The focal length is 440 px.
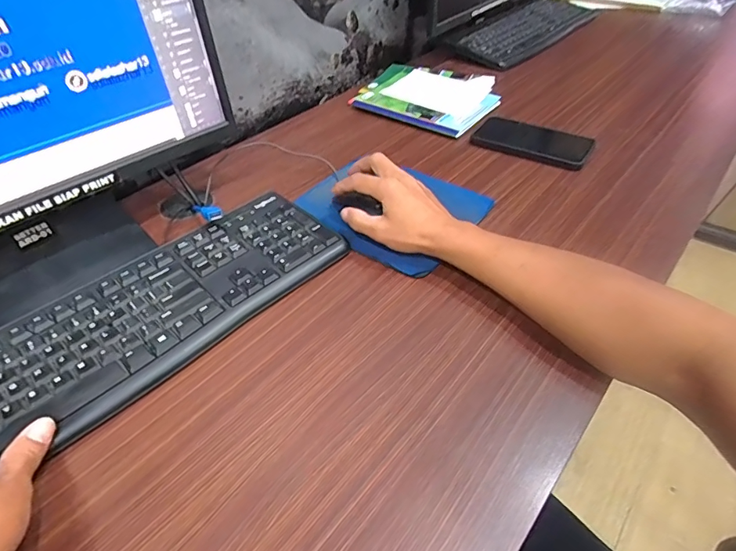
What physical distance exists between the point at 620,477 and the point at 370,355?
992mm

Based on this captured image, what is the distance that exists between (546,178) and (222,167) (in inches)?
17.66

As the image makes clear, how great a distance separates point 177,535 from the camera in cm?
30.0

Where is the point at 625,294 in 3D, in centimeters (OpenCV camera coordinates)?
(20.2, 1.5, 34.7)

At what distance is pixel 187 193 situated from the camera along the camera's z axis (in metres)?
0.569

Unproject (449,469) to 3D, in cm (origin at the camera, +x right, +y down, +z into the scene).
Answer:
(5.9, 14.2, 32.4)

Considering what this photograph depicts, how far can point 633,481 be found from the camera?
1059 mm

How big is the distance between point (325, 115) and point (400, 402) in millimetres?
601

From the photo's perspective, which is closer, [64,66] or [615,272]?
[615,272]

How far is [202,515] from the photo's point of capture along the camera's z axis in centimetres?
31.0

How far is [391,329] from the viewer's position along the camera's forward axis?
1.366ft

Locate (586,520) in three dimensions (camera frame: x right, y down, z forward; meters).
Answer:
(0.522, 0.585, 1.064)

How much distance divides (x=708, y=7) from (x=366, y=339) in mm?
1494

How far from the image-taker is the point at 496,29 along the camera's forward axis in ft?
3.141

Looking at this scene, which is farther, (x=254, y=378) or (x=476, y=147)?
(x=476, y=147)

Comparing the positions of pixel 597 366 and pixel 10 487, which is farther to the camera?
pixel 597 366

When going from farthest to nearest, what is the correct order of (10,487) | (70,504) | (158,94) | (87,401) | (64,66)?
(158,94) > (64,66) > (87,401) > (70,504) > (10,487)

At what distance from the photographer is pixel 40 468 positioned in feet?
1.087

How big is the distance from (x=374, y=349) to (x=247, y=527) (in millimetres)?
169

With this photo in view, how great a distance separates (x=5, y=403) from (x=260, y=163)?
391 millimetres

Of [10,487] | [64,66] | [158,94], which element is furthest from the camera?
[158,94]

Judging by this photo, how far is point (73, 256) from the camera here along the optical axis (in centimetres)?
49.5

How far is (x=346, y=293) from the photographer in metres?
0.458
